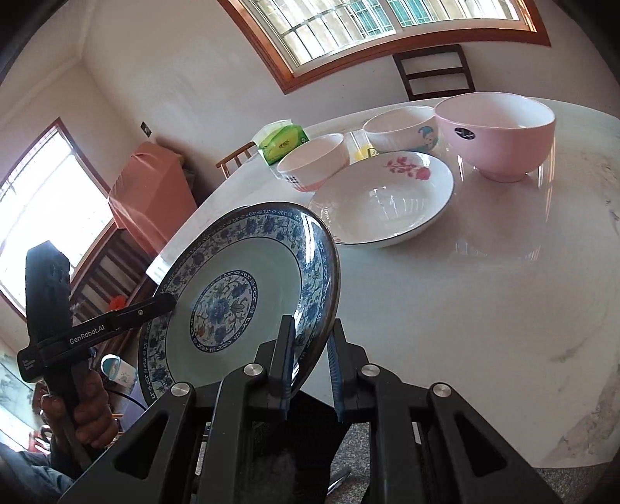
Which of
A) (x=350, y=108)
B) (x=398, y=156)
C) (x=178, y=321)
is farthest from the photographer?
(x=350, y=108)

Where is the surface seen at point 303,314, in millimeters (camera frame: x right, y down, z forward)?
(-3, 27, 127)

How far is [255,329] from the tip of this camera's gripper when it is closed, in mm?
41

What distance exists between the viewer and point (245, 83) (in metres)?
1.183

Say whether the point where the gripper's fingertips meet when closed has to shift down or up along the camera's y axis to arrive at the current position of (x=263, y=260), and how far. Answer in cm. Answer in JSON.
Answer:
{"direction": "up", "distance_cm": 3.8}

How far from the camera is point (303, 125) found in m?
1.308

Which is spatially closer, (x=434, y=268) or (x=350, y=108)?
(x=434, y=268)

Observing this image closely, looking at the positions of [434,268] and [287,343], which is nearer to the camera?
[287,343]

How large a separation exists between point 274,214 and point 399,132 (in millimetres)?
184

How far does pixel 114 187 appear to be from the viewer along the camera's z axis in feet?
5.695

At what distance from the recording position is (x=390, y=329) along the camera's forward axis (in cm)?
15.2

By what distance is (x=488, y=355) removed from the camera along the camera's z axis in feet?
0.339

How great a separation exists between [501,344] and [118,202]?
264.9 centimetres

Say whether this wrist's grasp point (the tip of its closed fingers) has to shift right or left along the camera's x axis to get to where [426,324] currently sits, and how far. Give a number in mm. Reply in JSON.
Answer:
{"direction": "right", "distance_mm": 76}

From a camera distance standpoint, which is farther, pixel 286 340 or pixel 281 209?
pixel 281 209

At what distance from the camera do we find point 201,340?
6.53 inches

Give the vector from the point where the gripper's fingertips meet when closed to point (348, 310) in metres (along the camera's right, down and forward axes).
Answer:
(0.029, 0.000, 0.051)

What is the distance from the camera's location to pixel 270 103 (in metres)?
1.257

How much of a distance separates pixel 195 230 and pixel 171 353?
0.434m

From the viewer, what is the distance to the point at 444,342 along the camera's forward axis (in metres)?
0.126

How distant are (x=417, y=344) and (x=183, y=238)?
584mm

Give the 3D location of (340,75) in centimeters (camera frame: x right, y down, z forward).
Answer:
(16.0, -96.3, 94.1)

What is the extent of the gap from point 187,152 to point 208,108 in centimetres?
69.3

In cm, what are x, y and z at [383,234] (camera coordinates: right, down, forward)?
(6.9, -2.6, 21.4)

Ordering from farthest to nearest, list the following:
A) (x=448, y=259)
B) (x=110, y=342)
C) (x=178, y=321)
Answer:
(x=110, y=342) > (x=178, y=321) > (x=448, y=259)

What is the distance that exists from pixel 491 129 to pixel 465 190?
0.260 ft

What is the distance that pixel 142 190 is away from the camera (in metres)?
1.797
